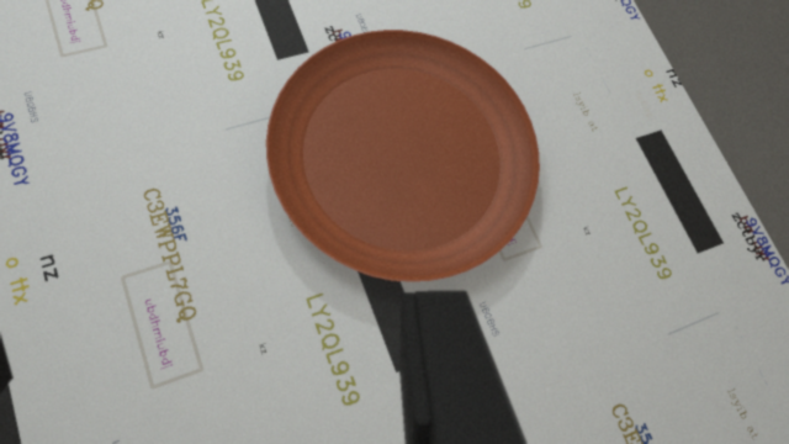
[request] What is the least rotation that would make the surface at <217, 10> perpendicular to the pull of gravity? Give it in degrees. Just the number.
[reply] 0
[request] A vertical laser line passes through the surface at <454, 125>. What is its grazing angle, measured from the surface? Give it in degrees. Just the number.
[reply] 90
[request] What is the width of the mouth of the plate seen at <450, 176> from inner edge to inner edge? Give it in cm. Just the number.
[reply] 13.7
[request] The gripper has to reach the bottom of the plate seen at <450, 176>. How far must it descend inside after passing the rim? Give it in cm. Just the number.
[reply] 1.0
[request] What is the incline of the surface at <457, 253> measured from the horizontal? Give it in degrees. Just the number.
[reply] 27
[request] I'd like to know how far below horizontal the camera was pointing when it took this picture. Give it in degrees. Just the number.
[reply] 69
